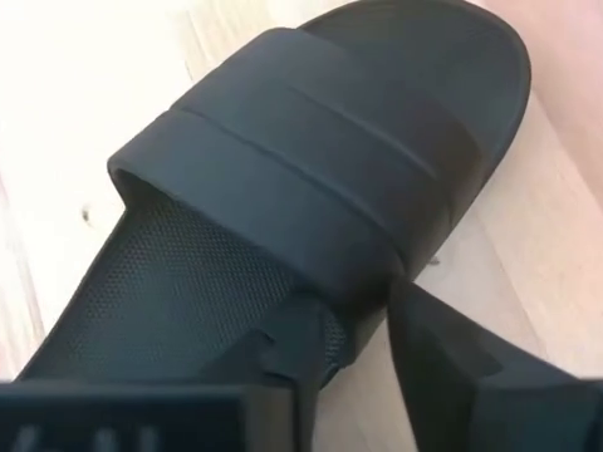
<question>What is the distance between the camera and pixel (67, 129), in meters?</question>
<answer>It's roughly 0.203 meters from the lens.</answer>
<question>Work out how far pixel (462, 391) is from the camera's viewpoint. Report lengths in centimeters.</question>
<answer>Looks like 6.3 centimeters.</answer>
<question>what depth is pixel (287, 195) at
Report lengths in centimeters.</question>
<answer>Estimated at 10.2 centimeters.</answer>
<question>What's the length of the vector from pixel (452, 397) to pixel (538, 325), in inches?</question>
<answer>4.4 inches or so.</answer>
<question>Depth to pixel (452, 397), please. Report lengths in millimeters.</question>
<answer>About 66 millimeters from the camera.</answer>
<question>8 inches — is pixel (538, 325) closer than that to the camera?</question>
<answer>yes</answer>
